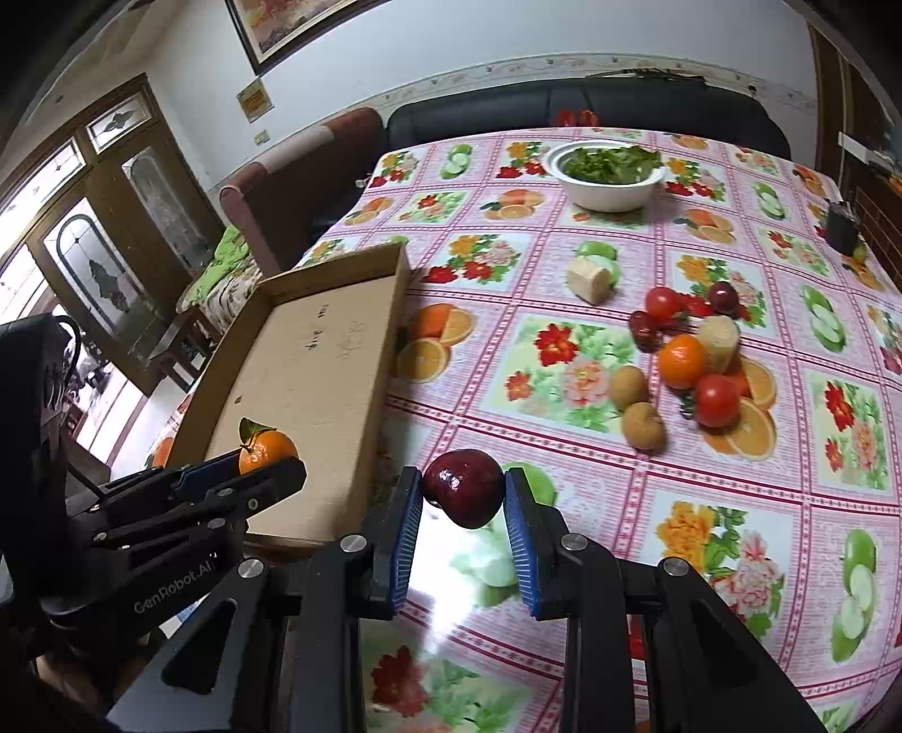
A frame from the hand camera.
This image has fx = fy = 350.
1. For an observer way out past the pale cut chunk and the dark red plum, facing the camera, which would be the foreground object, the dark red plum or the pale cut chunk?
[1] the pale cut chunk
[2] the dark red plum
[1] the pale cut chunk
2. Which way, left or right in the image, would the pale cut chunk be shoved if the dark red plum were pushed straight into it?
[1] right
[2] left
[1] right
3. Starting from the middle of the photo, should the arm slide right or left to touch the pale cut chunk?
[1] left
[2] right
[2] right
4. With +z pointing forward from the camera, does the dark red plum have the greater z coordinate compared with the pale cut chunk?
[1] yes
[2] no
[2] no
5. Suppose a haze effect is added that grows stronger toward the bottom of the picture; which of the dark red plum or the pale cut chunk looks hazier?
[1] the dark red plum
[2] the pale cut chunk
[1] the dark red plum
6. Picture a shutter sliding up over the image from the bottom. Which gets covered first: the dark red plum or the pale cut chunk?
[1] the dark red plum
[2] the pale cut chunk
[1] the dark red plum
